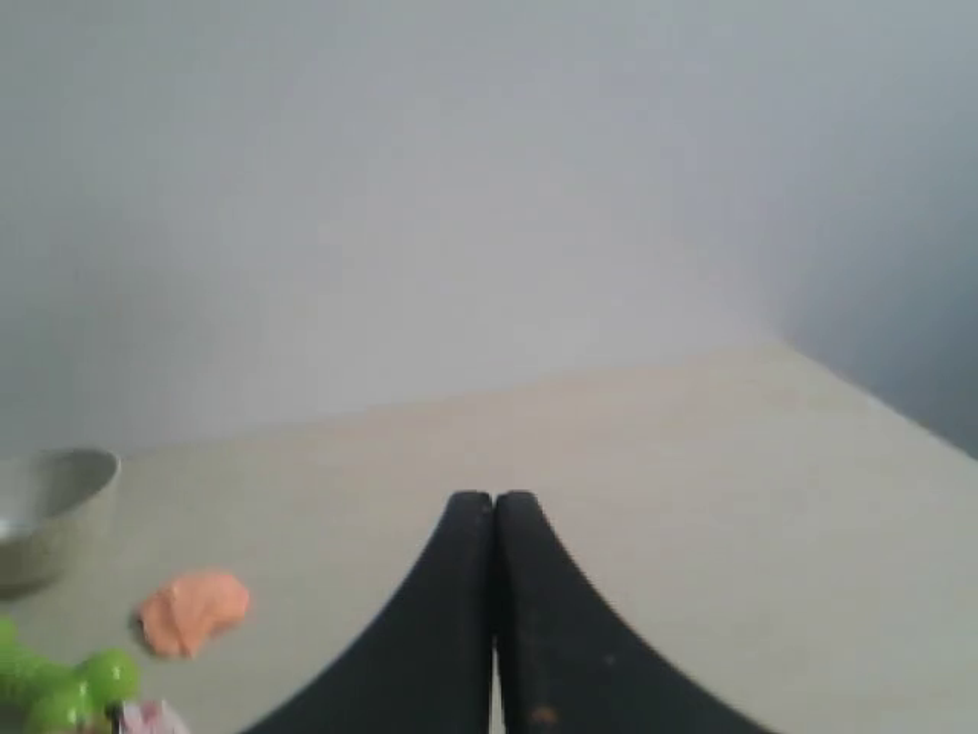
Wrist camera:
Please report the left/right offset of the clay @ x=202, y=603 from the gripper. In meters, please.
left: 0.175 m

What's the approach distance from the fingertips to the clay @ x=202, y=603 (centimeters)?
about 28.5 cm

